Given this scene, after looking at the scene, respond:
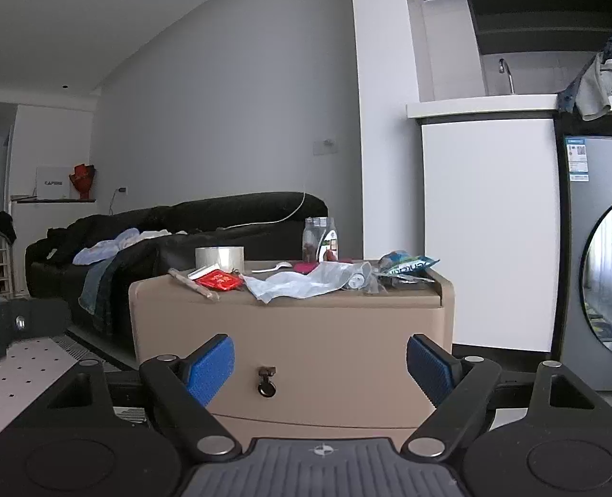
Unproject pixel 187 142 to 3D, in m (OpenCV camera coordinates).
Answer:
(-0.967, -0.864, 2.705)

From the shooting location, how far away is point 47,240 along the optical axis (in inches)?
94.57

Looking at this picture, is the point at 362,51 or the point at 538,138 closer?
the point at 538,138

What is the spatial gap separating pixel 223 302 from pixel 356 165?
1619 millimetres

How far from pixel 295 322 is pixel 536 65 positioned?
1.794 meters

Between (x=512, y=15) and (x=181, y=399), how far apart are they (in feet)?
6.810

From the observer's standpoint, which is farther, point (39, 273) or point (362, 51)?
point (39, 273)

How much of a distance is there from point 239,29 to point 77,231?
190.4cm

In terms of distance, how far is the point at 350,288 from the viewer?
458 mm

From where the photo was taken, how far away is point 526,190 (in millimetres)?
946

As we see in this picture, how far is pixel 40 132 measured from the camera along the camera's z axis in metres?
3.368

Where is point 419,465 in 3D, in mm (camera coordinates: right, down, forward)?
(18, 36, 48)

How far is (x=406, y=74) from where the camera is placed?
1251 millimetres

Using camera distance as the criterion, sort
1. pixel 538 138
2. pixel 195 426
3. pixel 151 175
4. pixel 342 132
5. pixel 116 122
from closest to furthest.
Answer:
pixel 195 426, pixel 538 138, pixel 342 132, pixel 151 175, pixel 116 122

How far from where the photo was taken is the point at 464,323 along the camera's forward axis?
3.580 ft

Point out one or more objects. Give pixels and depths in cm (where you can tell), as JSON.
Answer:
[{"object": "tape roll", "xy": [220, 258]}, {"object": "closed tan drawer", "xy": [300, 350], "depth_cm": 41.3}]

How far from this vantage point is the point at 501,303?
1.016 m

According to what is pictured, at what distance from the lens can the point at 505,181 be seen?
38.72 inches
